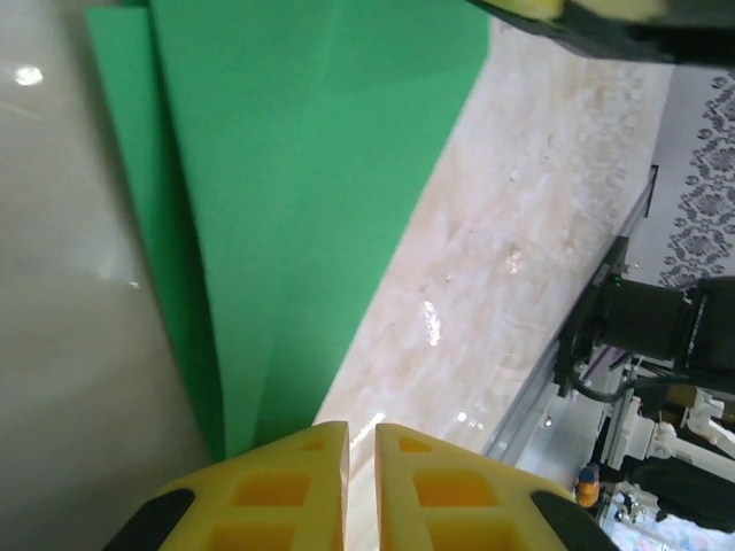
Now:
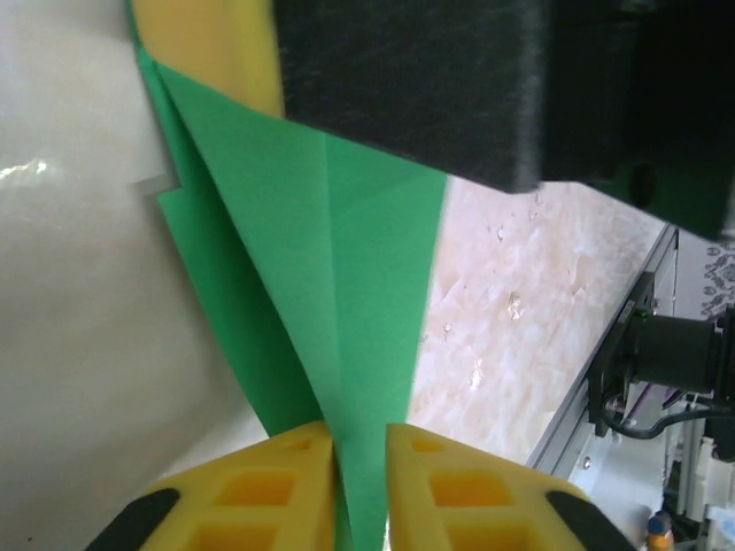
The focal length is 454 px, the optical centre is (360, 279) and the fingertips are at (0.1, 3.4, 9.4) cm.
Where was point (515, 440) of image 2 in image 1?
[492, 401]
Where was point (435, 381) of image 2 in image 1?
[430, 338]
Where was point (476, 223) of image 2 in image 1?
[491, 158]
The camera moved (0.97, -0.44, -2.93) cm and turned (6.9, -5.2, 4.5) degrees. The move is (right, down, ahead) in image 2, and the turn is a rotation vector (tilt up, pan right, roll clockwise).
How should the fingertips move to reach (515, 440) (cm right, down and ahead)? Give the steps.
Same point in image 1: (492, 401)
Lens distortion: small
Without the rotation = (492, 401) rotated by (-6.9, 5.2, -4.5) degrees = (557, 454)
Shift in x = 557 − 515 = 42 px
Pixels from centre = 557 − 360 = 197 px
Depth = (focal length × move right − pixels from centre × move ahead) ÷ shift = (454 × 0.97 − 197 × (-2.93)) ÷ 42 = (440.38 − (-577.21)) ÷ 42 = 1017.59 ÷ 42 = 24.2 cm
Right of the camera = (x − centre x) × depth ÷ focal length = (515 − 360) × 24.2 ÷ 454 = 8.3 cm
Down from the camera = (y − centre y) × depth ÷ focal length = (440 − 279) × 24.2 ÷ 454 = 8.6 cm
Offset = (right, down, depth) − fingertips = (8.3, 8.6, 24.2) − (0.1, 3.4, 9.4) = (8.2, 5.2, 14.8) cm
Between the fingers? no
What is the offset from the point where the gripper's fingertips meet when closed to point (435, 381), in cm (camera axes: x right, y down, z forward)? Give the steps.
Same point in image 1: (430, 338)
Lens distortion: small
Without the rotation = (430, 338) rotated by (-6.9, 5.2, -4.5) degrees = (482, 389)
Shift in x = 482 − 435 = 47 px
Pixels from centre = 482 − 360 = 122 px
Depth = (focal length × move right − pixels from centre × move ahead) ÷ shift = (454 × 0.97 − 122 × (-2.93)) ÷ 47 = (440.38 − (-357.46)) ÷ 47 = 797.84 ÷ 47 = 17.0 cm
Right of the camera = (x − centre x) × depth ÷ focal length = (435 − 360) × 17.0 ÷ 454 = 2.8 cm
Down from the camera = (y − centre y) × depth ÷ focal length = (381 − 279) × 17.0 ÷ 454 = 3.8 cm
Offset = (right, down, depth) − fingertips = (2.8, 3.8, 17.0) − (0.1, 3.4, 9.4) = (2.7, 0.4, 7.6) cm
Between the fingers? no
